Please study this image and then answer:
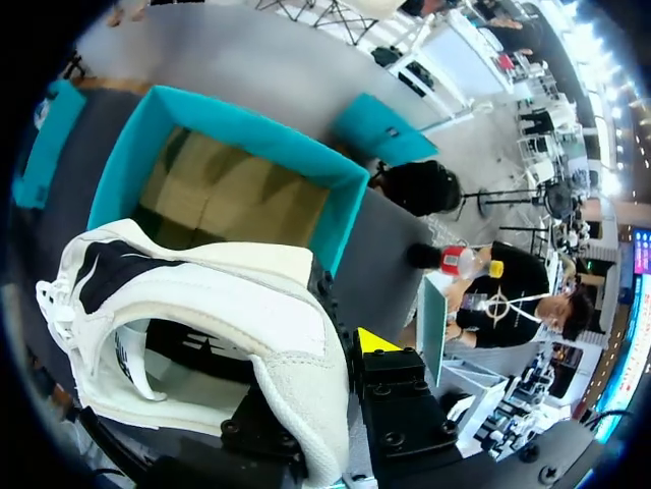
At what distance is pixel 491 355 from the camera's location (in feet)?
7.377

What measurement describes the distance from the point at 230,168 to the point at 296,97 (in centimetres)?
65.5

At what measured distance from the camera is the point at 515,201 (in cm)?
162.0

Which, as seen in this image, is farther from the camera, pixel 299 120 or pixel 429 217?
pixel 429 217

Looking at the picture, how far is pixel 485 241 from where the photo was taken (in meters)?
2.021

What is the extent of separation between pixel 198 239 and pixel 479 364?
318.4cm

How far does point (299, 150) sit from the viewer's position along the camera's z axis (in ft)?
0.947

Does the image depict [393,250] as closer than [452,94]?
Yes

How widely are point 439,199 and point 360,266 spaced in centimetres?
89.1

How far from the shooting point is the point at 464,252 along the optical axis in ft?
1.211

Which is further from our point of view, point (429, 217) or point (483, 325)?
point (429, 217)

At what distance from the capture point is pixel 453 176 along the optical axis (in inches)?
44.70

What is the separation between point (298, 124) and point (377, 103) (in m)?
0.471

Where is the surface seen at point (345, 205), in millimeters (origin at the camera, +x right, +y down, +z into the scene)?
(8, -69, 322)

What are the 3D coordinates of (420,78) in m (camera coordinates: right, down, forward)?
(0.353, -0.752, 0.665)

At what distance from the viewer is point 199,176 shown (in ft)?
1.015

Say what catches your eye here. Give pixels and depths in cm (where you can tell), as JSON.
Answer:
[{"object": "open box", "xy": [229, 126], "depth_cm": 25.6}, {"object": "white shoe", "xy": [204, 307]}]

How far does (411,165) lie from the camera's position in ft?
3.779
